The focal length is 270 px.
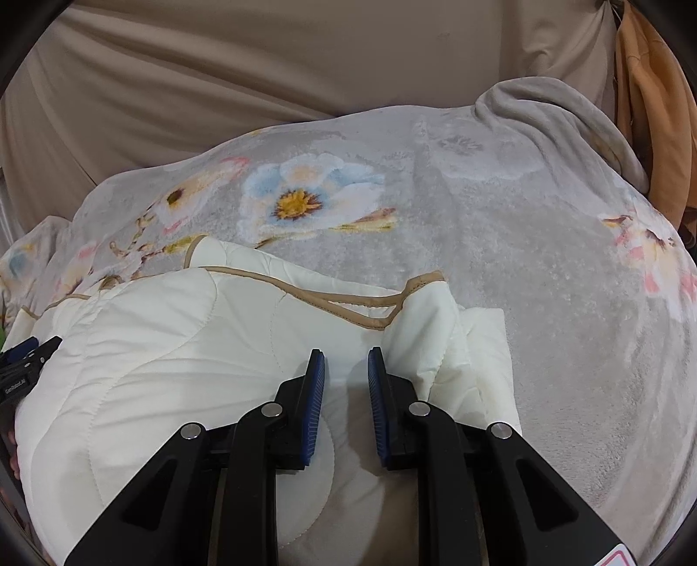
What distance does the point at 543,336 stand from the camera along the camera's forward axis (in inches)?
5.36

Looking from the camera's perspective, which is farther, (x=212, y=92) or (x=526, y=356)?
(x=212, y=92)

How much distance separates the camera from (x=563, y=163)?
0.829ft

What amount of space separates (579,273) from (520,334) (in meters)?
0.097

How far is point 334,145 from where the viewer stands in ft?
1.086

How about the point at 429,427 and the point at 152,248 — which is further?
the point at 152,248

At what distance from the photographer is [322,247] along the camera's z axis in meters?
0.223

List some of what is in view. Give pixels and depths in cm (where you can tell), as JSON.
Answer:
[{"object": "orange cloth", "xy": [653, 130]}, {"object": "piping looped", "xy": [418, 287]}, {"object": "grey plush blanket", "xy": [544, 261], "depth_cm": 17.6}]

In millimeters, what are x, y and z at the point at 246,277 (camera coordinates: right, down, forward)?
(-73, -10, 180)

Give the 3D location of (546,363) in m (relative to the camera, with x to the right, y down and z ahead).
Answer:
(0.115, 0.042, 0.124)

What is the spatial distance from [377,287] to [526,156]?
0.970ft

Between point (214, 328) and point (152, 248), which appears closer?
point (214, 328)

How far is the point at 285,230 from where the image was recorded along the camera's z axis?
246 mm

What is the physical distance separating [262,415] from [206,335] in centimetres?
10.5

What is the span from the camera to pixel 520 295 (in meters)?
0.159

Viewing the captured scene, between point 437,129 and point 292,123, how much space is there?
0.859 feet

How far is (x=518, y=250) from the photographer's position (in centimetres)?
18.7

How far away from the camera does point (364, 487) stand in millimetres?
95
